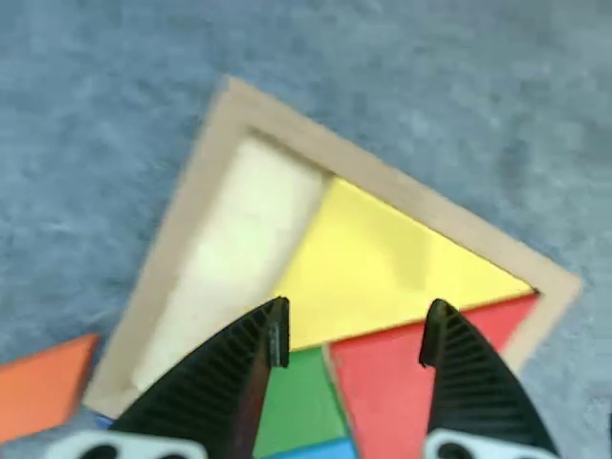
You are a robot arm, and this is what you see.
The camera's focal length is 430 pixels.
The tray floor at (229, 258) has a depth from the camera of fourteen centimetres.
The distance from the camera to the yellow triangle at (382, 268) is thirteen centimetres.
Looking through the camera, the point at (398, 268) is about thirteen centimetres away.
